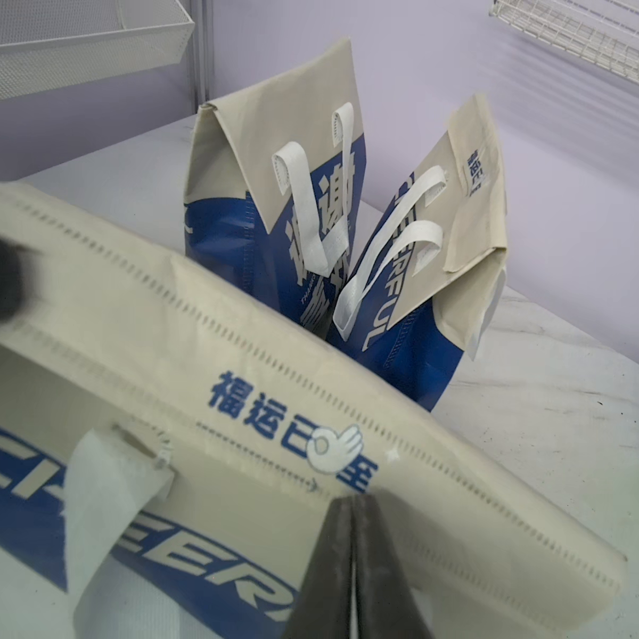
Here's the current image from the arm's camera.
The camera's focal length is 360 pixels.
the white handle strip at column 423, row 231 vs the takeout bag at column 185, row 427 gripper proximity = the takeout bag
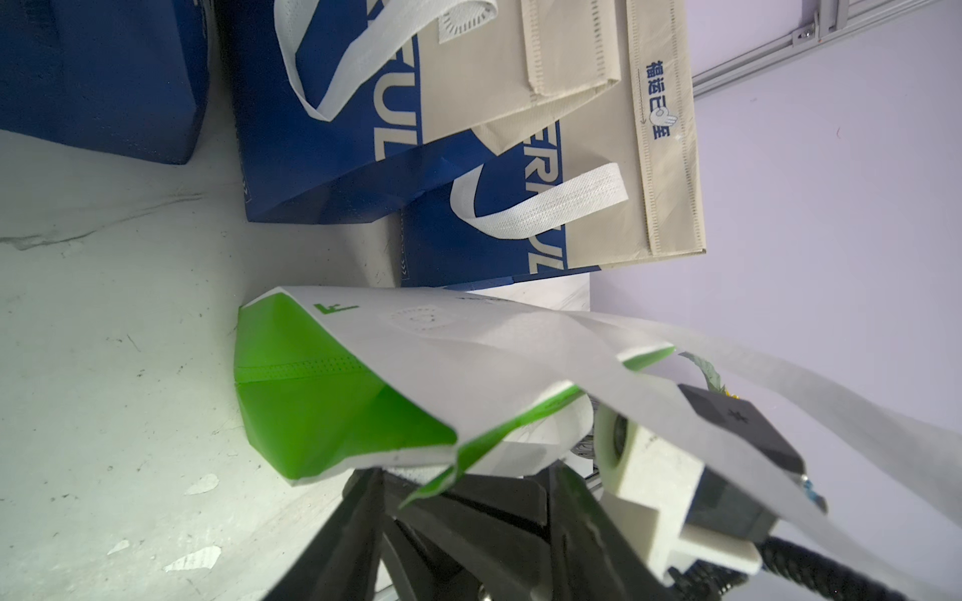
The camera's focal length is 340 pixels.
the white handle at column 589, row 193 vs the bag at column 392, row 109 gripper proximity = the bag
